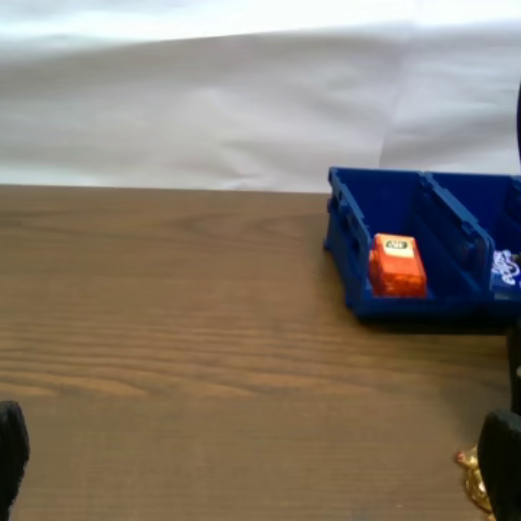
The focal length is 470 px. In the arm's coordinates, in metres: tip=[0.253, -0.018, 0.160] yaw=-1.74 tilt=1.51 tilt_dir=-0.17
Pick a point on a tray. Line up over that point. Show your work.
Tray: pixel (359, 275)
Where the gripper would land: below the image
Error right in the image ≈ 0.086 m
Error up in the image ≈ 0.264 m
Image right, in the arm's axes = (cos(yaw), sin(yaw)) = (cos(-1.74), sin(-1.74)) = (-0.168, -0.986)
Image up, in the arm's axes = (-sin(yaw), cos(yaw)) = (0.986, -0.168)
Move = error right · image right + error up · image up = 0.086 · (-0.168, -0.986) + 0.264 · (0.986, -0.168) = (0.246, -0.129) m
Goal = tip + move = (0.253, -0.018) + (0.246, -0.129) = (0.499, -0.147) m
Distance to move = √(0.246² + (-0.129)²) = 0.278 m
Lined up before the move (within 0.02 m)? 0.278 ≥ 0.02, so no
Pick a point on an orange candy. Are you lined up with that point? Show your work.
Orange candy: pixel (395, 267)
Where the gripper would land: below the image
Error right in the image ≈ 0.118 m
Error up in the image ≈ 0.279 m
Image right, in the arm's axes = (cos(yaw), sin(yaw)) = (cos(-1.74), sin(-1.74)) = (-0.168, -0.986)
Image up, in the arm's axes = (-sin(yaw), cos(yaw)) = (0.986, -0.168)
Move = error right · image right + error up · image up = 0.118 · (-0.168, -0.986) + 0.279 · (0.986, -0.168) = (0.255, -0.163) m
Goal = tip + move = (0.253, -0.018) + (0.255, -0.163) = (0.508, -0.181) m
Distance to move = √(0.255² + (-0.163)²) = 0.303 m
Lined up (within 0.02 m)? 0.303 ≥ 0.02, so no
